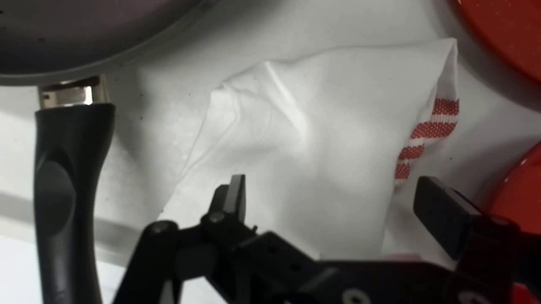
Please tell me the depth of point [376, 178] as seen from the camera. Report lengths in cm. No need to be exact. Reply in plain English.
The camera is 20 centimetres from point [376, 178].

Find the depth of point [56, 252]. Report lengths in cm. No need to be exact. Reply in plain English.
Roughly 15 centimetres.

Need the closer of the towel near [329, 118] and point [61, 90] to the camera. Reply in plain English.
Point [61, 90], I think.

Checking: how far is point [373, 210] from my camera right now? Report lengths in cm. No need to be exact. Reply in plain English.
Its depth is about 20 centimetres.

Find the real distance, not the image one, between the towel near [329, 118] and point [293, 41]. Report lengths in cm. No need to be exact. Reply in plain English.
It's about 6 centimetres.

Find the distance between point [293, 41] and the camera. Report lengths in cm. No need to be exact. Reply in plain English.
About 21 centimetres from the camera.

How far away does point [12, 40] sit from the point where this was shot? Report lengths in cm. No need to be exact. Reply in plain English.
About 20 centimetres from the camera.

